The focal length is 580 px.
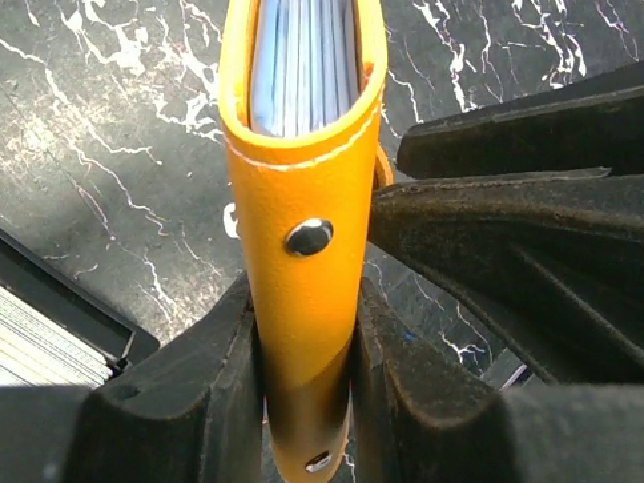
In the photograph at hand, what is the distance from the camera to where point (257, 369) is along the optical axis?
11.7 centimetres

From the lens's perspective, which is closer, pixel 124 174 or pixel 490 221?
pixel 490 221

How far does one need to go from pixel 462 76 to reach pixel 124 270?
0.870ft

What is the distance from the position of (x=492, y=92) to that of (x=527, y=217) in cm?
34.7

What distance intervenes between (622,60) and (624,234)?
0.471 m

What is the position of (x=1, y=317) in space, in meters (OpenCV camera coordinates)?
(-0.135, 0.032, 0.241)

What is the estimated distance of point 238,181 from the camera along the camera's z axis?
2.91 inches

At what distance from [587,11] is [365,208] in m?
0.472

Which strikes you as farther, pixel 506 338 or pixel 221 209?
pixel 221 209

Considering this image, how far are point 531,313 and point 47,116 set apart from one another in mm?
261

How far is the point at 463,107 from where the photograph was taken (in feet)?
1.343

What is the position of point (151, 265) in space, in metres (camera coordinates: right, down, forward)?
(-0.094, 0.013, 0.317)

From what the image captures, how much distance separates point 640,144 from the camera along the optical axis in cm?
11.5

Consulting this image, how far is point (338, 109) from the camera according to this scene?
0.077 meters

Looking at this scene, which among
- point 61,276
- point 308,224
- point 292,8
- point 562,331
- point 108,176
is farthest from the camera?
point 108,176

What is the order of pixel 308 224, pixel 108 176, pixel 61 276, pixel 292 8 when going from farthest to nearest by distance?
pixel 108 176 > pixel 61 276 > pixel 292 8 > pixel 308 224

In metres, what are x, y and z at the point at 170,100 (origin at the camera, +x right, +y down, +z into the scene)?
(-0.084, -0.079, 0.316)

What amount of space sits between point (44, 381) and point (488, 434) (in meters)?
0.250

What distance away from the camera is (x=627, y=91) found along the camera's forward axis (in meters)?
0.111

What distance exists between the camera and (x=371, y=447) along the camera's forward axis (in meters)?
0.095

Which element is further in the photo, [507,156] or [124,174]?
[124,174]

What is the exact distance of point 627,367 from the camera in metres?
0.107

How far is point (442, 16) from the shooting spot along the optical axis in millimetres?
397
